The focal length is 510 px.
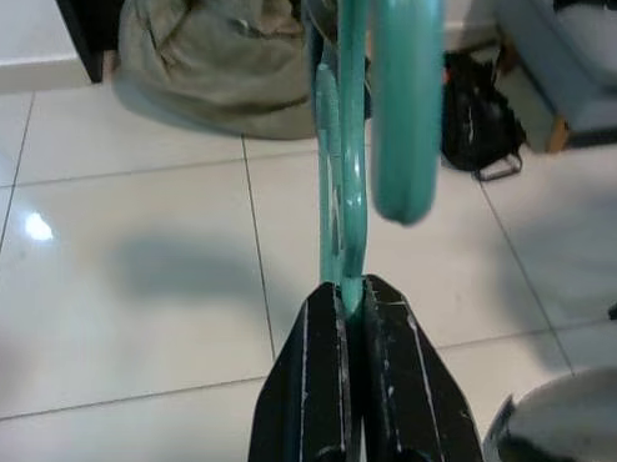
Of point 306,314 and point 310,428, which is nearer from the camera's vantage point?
point 310,428

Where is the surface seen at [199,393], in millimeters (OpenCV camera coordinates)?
(-189, 284, 891)

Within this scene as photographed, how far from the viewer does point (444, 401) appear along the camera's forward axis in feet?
0.237

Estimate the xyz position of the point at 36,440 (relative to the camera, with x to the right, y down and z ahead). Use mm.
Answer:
(-454, 350, 857)

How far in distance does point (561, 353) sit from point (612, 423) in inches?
24.73

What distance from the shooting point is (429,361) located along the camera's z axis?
3.07 inches

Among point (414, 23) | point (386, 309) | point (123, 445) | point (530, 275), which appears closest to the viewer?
point (414, 23)

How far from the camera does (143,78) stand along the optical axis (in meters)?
1.090

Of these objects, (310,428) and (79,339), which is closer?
(310,428)

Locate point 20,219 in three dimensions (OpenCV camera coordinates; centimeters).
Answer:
(-59.1, -2.5, 105.1)

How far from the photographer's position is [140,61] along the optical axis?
1081 mm

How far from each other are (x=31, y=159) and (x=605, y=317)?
1.267m

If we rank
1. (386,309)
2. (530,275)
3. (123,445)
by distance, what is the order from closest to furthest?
(386,309), (123,445), (530,275)

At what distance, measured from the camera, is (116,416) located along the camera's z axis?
0.874 metres

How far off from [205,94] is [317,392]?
1.072 m

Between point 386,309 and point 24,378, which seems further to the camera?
point 24,378

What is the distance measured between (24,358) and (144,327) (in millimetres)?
214

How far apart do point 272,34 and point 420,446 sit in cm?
103.8

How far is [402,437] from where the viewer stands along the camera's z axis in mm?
66

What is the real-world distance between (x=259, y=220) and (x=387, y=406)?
1.022 metres

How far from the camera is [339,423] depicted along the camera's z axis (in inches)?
2.71

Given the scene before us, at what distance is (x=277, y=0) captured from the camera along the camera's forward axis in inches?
39.19

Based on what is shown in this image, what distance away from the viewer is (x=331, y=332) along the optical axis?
81 mm
